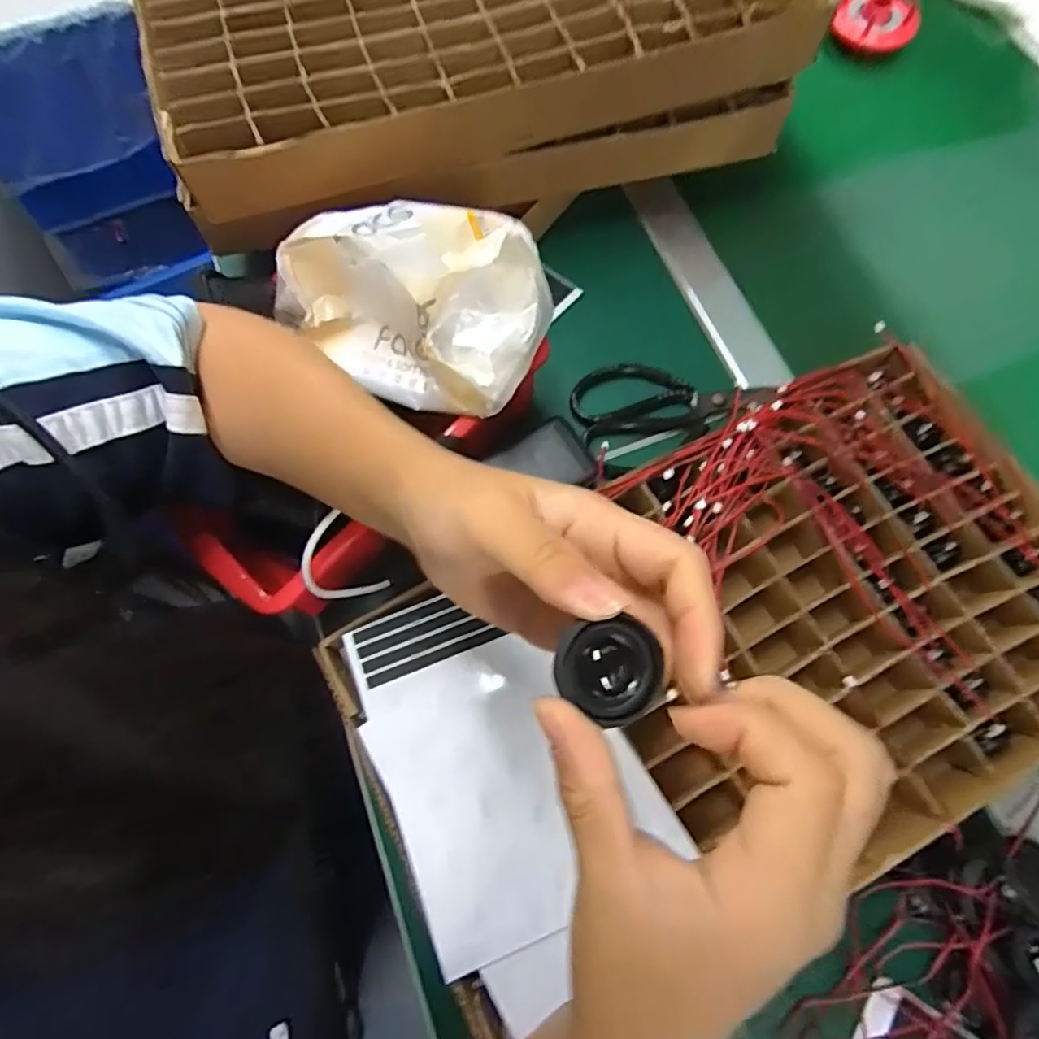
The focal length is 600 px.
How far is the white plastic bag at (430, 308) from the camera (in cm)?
35.6
